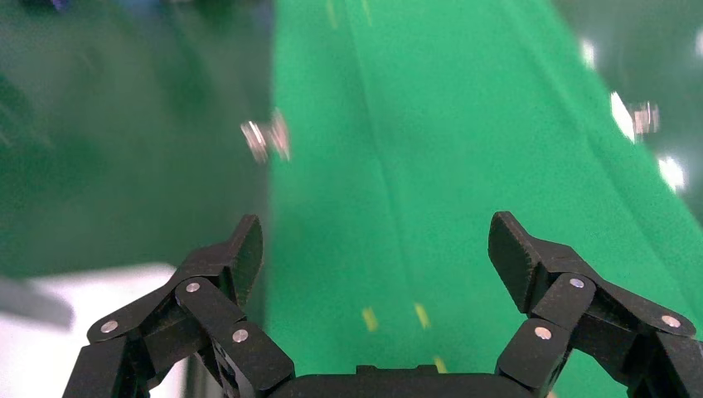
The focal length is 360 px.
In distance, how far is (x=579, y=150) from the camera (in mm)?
526

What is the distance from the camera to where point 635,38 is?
2.076ft

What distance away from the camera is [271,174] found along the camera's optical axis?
0.543 meters

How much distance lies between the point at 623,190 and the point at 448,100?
28.1 cm

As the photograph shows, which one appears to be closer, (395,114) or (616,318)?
(616,318)

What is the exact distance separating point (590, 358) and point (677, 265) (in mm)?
169

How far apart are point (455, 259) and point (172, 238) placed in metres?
0.387

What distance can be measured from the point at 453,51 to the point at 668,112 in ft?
1.131

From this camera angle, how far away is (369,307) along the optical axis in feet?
1.432

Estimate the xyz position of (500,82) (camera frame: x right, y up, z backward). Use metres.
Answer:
(0.246, 0.203, -0.605)

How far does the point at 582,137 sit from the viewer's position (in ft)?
1.765

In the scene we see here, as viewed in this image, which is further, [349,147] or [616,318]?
[349,147]

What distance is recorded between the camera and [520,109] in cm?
57.2

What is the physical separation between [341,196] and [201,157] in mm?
239

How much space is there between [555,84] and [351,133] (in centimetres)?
35.0

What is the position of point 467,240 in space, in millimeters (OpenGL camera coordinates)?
(148, -49, -469)

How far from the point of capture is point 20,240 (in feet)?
1.711

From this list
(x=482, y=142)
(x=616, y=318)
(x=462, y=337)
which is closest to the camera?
(x=616, y=318)

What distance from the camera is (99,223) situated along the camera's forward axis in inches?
20.65

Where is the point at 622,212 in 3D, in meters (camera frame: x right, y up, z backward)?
(0.355, -0.013, -0.474)

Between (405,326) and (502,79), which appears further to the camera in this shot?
(502,79)

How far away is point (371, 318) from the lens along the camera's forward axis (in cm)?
43.0

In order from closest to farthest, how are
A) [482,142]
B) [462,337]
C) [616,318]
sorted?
[616,318]
[462,337]
[482,142]
